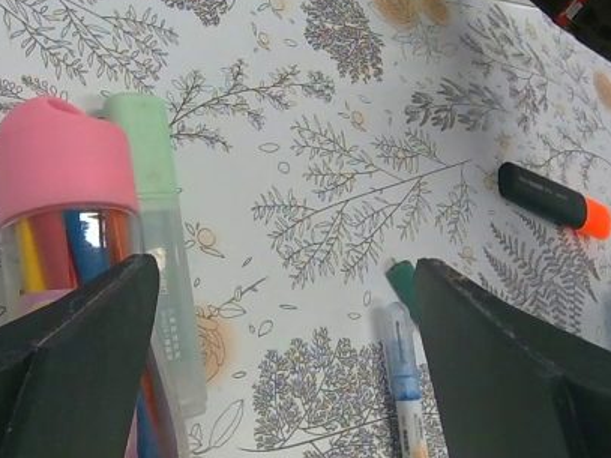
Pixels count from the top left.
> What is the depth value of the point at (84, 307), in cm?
10.6 centimeters, roughly.
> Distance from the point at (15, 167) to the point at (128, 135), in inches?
The distance is about 1.8 inches.
